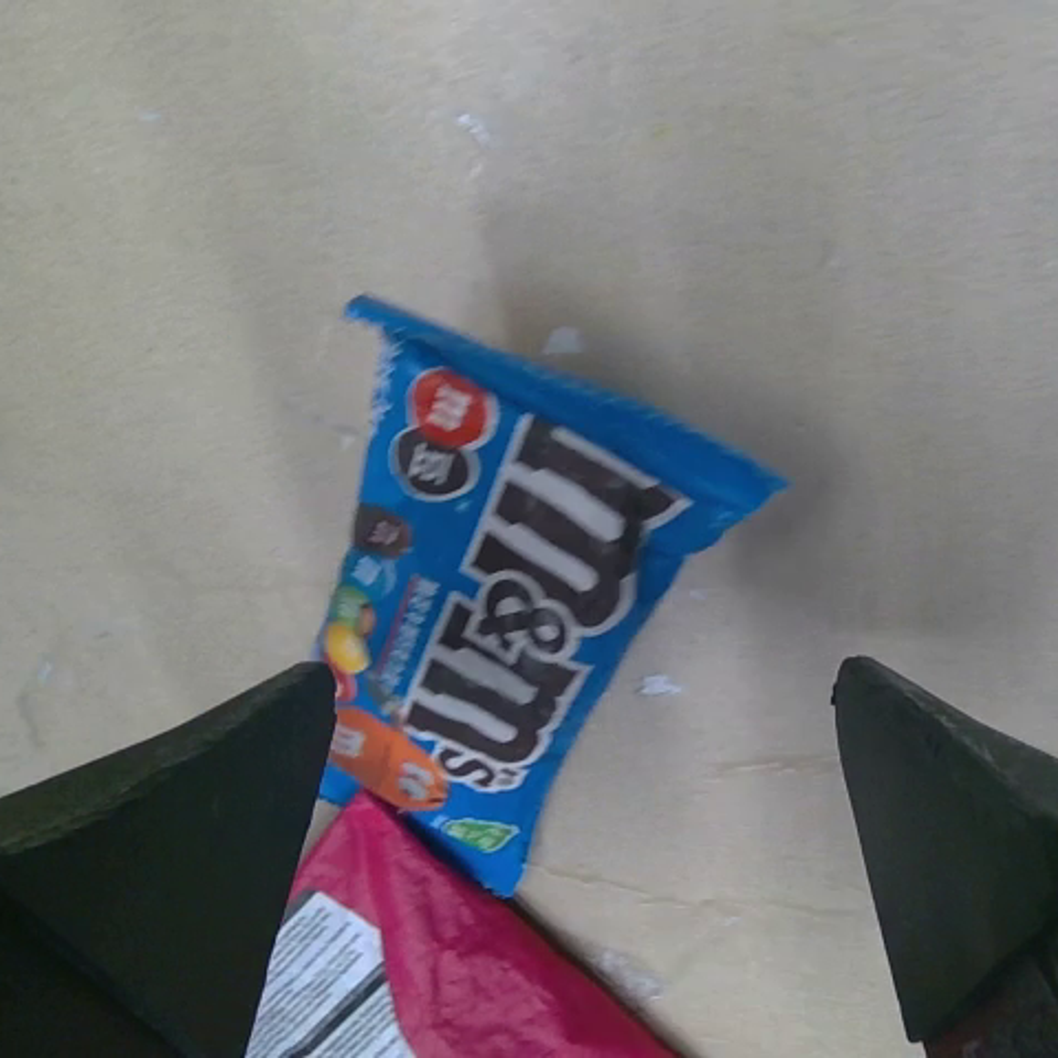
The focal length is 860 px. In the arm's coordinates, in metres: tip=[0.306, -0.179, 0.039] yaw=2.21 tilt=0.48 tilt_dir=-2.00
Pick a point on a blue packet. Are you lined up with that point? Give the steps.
Blue packet: pixel (534, 508)
Going straight down, the gripper lands at: (583, 680)
Offset right in the image ~ -0.006 m
Offset up in the image ~ 0.033 m
Image right, in the arm's axes = (cos(yaw), sin(yaw)) = (cos(2.21), sin(2.21)) = (-0.597, 0.803)
Image up, in the arm's axes = (-sin(yaw), cos(yaw)) = (-0.803, -0.597)
Move = offset right * image right + offset up * image up = -0.006 * (-0.597, 0.803) + 0.033 * (-0.803, -0.597) = (-0.023, -0.025) m
New position = tip + move = (0.306, -0.179) + (-0.023, -0.025) = (0.283, -0.204) m
Length of the move = sqrt((-0.023)**2 + (-0.025)**2) = 0.034 m
Lined up (within 0.02 m)? 0.034 >= 0.02, so no
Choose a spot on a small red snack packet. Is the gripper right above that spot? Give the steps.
Small red snack packet: pixel (479, 986)
Going straight down, the gripper lands at: (583, 680)
Offset right in the image ~ -0.028 m
Offset up in the image ~ -0.094 m
Image right, in the arm's axes = (cos(yaw), sin(yaw)) = (cos(2.21), sin(2.21)) = (-0.597, 0.803)
Image up, in the arm's axes = (-sin(yaw), cos(yaw)) = (-0.803, -0.597)
Move = offset right * image right + offset up * image up = -0.028 * (-0.597, 0.803) + (-0.094) * (-0.803, -0.597) = (0.092, 0.034) m
New position = tip + move = (0.306, -0.179) + (0.092, 0.034) = (0.398, -0.145) m
Length of the move = sqrt(0.092**2 + 0.034**2) = 0.098 m
Lined up (within 0.02 m)? 0.098 >= 0.02, so no
